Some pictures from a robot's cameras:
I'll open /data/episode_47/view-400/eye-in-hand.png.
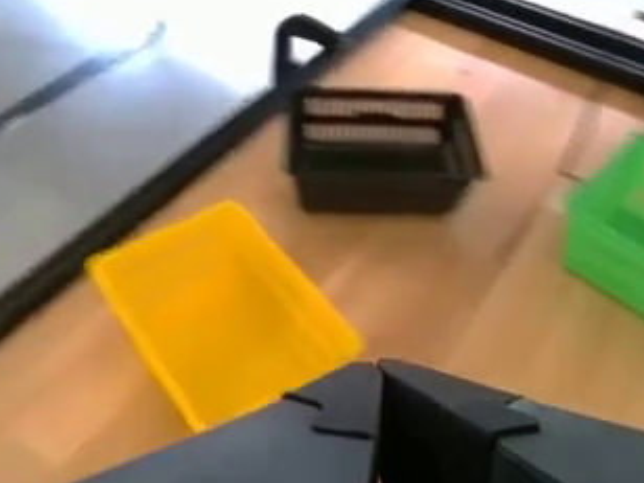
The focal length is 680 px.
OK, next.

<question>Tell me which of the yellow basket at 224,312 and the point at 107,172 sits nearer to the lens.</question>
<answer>The yellow basket at 224,312</answer>
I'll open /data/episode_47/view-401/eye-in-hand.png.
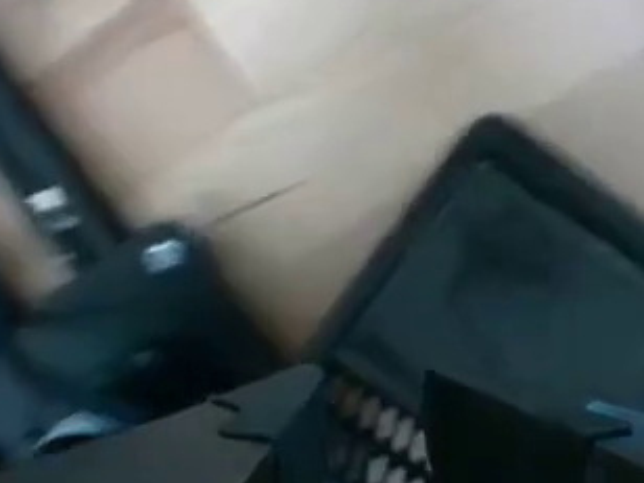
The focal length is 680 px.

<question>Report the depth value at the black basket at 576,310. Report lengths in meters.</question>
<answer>0.181 m</answer>
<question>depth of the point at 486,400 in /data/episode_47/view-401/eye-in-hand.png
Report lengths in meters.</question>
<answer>0.080 m</answer>
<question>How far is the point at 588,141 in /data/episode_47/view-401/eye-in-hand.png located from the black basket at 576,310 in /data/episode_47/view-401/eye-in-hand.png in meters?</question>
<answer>0.053 m</answer>
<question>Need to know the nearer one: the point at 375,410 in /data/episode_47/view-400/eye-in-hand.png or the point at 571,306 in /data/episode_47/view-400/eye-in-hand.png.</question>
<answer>The point at 375,410 in /data/episode_47/view-400/eye-in-hand.png</answer>
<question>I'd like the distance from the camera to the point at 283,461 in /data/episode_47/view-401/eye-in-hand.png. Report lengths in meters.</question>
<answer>0.066 m</answer>
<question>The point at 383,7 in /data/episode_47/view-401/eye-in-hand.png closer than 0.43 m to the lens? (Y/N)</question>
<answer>Y</answer>
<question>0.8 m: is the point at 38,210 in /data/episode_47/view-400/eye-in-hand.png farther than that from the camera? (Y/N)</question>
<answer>Y</answer>
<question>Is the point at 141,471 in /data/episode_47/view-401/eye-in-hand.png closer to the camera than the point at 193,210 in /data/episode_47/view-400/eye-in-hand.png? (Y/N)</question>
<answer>Y</answer>
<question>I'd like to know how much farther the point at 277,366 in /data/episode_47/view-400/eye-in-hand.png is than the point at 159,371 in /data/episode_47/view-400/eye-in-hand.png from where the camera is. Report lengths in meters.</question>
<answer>0.069 m</answer>
